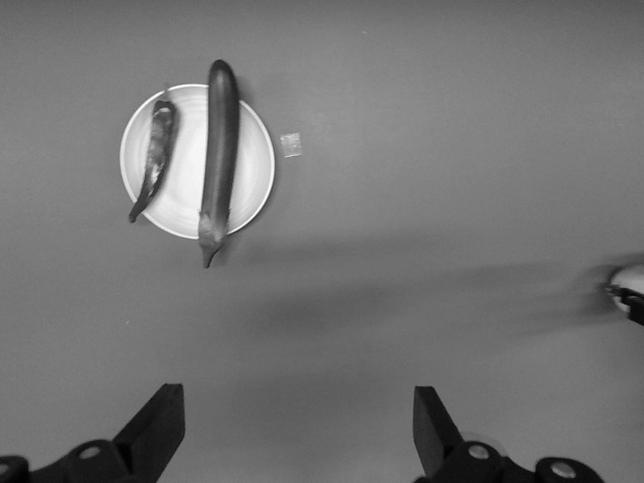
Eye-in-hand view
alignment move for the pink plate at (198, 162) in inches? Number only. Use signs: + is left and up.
[6.3, 5.6]
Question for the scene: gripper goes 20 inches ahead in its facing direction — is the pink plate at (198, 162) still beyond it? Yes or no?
No.
